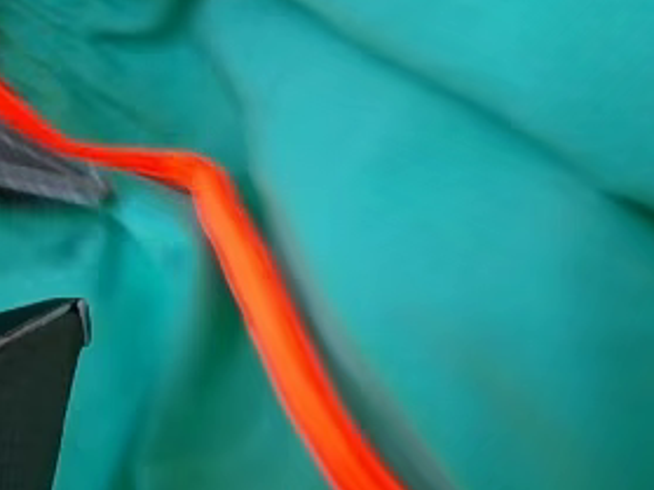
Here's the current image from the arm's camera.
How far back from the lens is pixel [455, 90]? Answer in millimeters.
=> Pixel [455, 90] lies at roughly 84 mm from the camera.
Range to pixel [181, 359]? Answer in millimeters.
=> Relative to the camera, pixel [181, 359] sits at a depth of 109 mm.
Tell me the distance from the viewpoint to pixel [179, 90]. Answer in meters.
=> Pixel [179, 90] has a depth from the camera of 0.136 m.
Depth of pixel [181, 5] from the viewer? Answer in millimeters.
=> The distance between the lens and pixel [181, 5] is 140 mm.
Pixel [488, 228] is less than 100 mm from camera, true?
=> Yep
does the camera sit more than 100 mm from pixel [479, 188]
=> Nope
